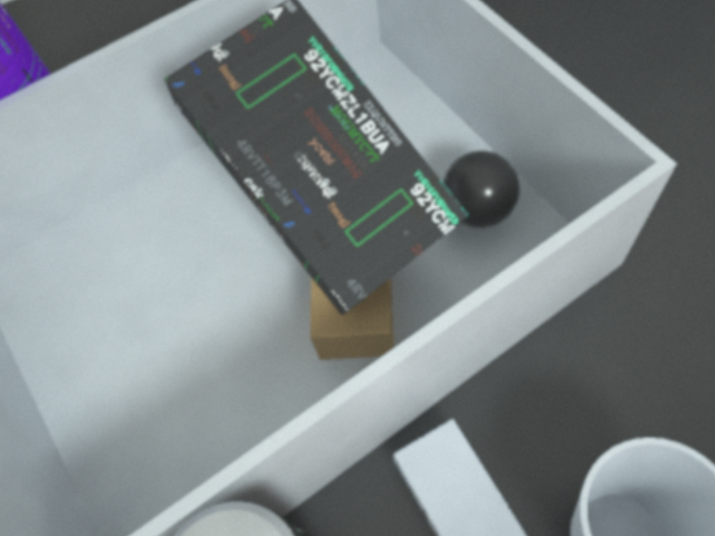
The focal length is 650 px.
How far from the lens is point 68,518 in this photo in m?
0.390

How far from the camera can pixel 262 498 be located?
14.01 inches

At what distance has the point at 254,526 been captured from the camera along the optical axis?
0.294 metres

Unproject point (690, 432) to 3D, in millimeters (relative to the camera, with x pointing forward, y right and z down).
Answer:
(409, 214, 105)

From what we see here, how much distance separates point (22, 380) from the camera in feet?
1.525

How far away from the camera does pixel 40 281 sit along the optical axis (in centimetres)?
50.8

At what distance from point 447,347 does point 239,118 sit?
7.16 inches

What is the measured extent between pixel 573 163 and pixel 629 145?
0.062m

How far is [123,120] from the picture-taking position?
0.494 meters

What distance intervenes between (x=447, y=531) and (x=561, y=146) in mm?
258

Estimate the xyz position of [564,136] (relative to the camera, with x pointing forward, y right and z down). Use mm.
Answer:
(429, 138, -87)

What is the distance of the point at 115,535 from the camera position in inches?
16.30

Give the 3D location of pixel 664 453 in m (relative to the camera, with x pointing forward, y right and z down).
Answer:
(0.330, 0.159, 0.096)

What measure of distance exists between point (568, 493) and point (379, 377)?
0.546 feet

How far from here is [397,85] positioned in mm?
566

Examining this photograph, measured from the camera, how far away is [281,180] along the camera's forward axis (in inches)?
15.41

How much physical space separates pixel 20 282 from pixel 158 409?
158 mm
